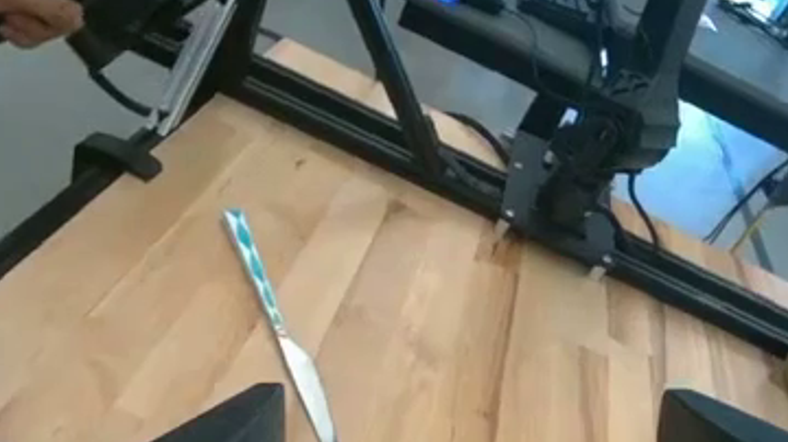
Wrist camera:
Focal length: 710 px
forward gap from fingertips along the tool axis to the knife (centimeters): 35.3
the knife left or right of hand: left
